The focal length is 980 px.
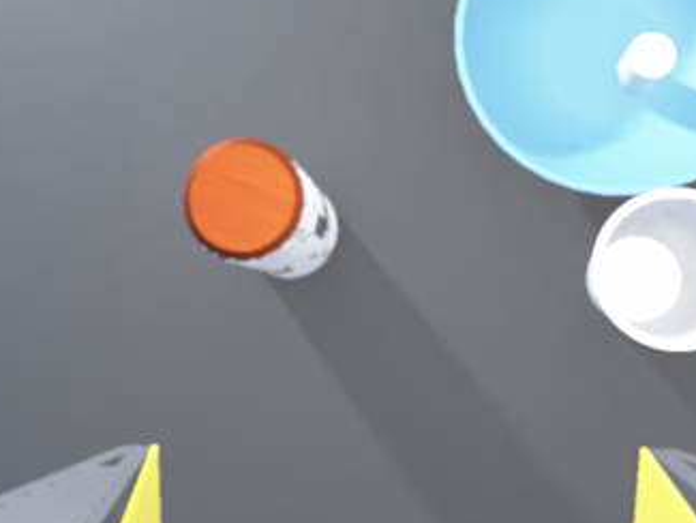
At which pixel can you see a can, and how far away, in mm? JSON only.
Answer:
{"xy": [258, 208], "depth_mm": 411}

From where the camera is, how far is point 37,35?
1.863 feet

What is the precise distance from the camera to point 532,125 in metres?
0.52

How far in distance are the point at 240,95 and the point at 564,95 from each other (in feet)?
0.59

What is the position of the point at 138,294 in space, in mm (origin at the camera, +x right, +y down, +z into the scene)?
(-119, 19, 551)

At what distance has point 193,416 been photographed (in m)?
0.54

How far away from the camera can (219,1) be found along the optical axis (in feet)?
1.83

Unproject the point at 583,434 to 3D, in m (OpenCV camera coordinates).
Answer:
(0.124, 0.091, 0.523)

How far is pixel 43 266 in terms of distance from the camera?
55.8cm

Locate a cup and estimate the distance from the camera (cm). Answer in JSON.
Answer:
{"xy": [675, 269], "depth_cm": 52.0}

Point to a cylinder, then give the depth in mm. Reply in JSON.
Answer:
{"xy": [645, 65], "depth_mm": 489}

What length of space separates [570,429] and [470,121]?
174mm

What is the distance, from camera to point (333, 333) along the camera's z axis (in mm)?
539

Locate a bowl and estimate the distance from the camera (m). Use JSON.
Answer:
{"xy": [587, 11], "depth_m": 0.534}

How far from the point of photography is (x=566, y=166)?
504 millimetres

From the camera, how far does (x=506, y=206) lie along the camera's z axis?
0.54m
